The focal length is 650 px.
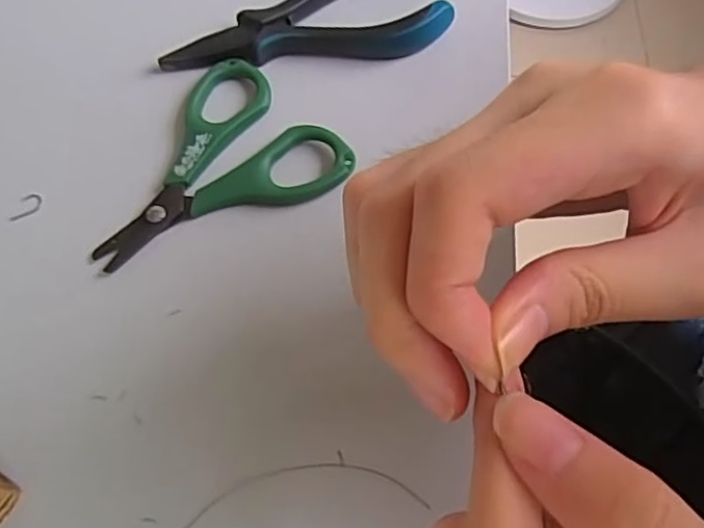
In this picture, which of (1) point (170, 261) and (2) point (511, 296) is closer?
(2) point (511, 296)

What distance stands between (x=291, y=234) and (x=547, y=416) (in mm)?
133

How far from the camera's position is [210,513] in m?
0.207

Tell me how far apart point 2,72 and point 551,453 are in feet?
2.020

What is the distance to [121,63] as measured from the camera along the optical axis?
618 millimetres

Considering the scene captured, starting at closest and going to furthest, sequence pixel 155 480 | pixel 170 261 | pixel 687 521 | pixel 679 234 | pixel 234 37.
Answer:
pixel 687 521 < pixel 679 234 < pixel 155 480 < pixel 170 261 < pixel 234 37

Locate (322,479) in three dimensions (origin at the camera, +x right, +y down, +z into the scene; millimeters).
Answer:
(-9, 66, 210)

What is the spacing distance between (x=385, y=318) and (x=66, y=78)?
1.907 feet

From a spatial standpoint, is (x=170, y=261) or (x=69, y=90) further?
(x=69, y=90)

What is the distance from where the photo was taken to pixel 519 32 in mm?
1261

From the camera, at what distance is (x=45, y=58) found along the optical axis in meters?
0.595

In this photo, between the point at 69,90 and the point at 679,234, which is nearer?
the point at 679,234

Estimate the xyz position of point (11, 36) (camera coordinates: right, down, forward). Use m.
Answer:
(-0.300, -0.203, 0.571)

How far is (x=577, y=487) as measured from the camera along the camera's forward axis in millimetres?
121

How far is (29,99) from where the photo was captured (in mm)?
607

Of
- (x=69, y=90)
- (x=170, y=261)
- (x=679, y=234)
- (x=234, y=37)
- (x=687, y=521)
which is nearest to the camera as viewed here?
(x=687, y=521)

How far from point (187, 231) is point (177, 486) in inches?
3.45

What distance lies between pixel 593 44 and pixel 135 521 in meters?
1.347

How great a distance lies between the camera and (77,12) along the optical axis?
0.581m

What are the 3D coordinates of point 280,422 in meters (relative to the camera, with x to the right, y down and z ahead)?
(-0.023, 0.050, 0.216)

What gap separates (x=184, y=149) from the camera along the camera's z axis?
24.8 centimetres

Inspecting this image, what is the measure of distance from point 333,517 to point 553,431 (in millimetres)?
99

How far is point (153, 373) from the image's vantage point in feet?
0.730
